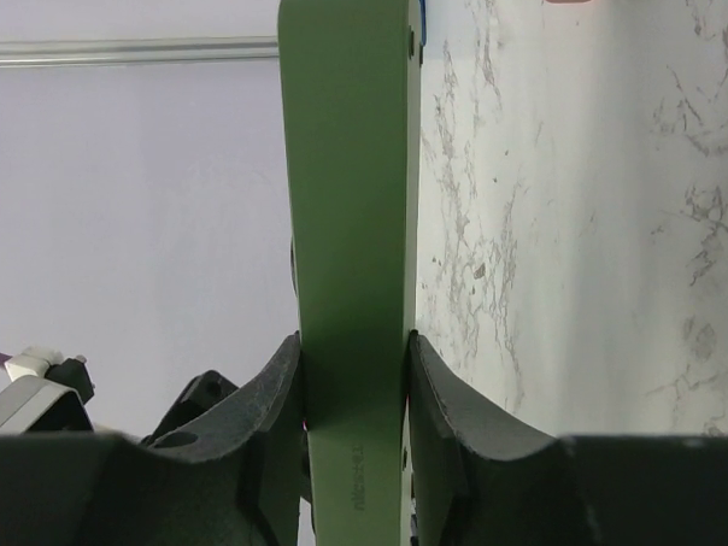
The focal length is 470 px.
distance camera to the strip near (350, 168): 8.9 cm
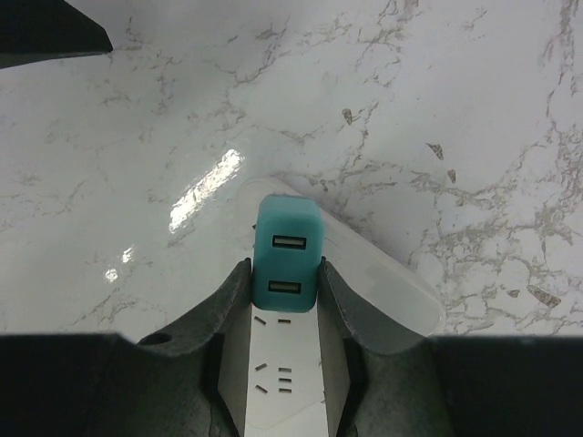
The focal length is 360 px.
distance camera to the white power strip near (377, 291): 19.9 cm
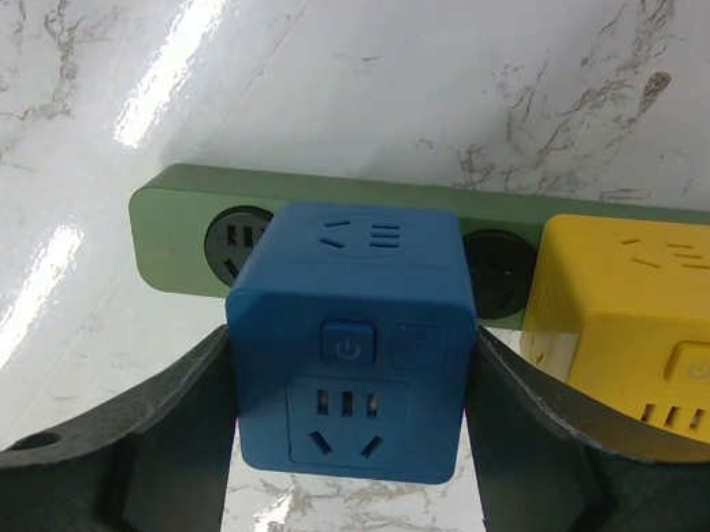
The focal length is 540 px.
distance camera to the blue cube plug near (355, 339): 12.7 cm
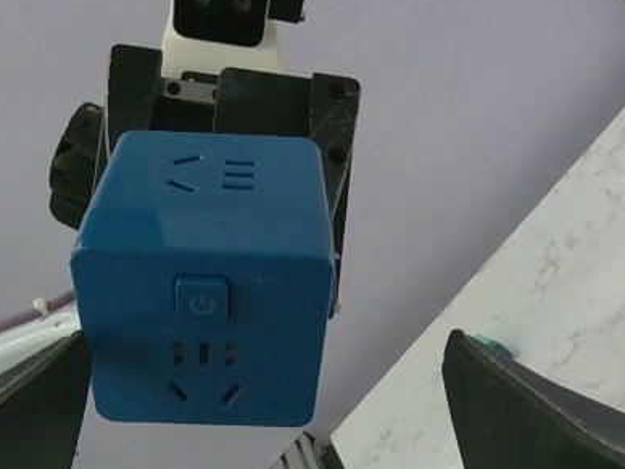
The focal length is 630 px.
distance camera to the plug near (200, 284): 13.9 cm
